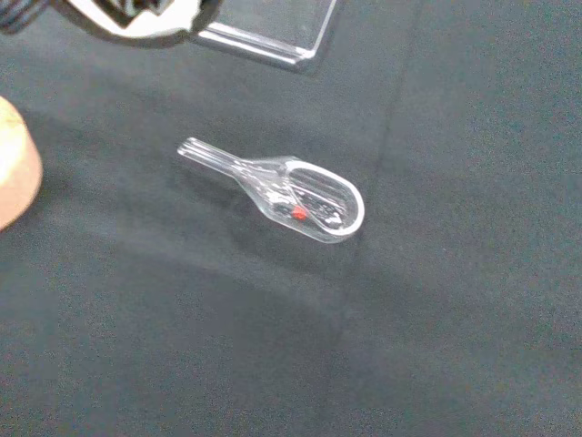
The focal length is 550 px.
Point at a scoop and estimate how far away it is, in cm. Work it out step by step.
Position in the image: (300, 195)
Endpoints: (185, 143), (361, 223)
Apparent size = √((361 - 185)² + (223 - 143)²) = 193 px
Real size ≈ 10.7 cm
Distance from the camera = focal length × real size / apparent size = 550 × 10.7 / 193 = 30.5 cm
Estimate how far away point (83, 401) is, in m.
0.242
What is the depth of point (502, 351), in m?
0.276
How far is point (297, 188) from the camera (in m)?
0.294
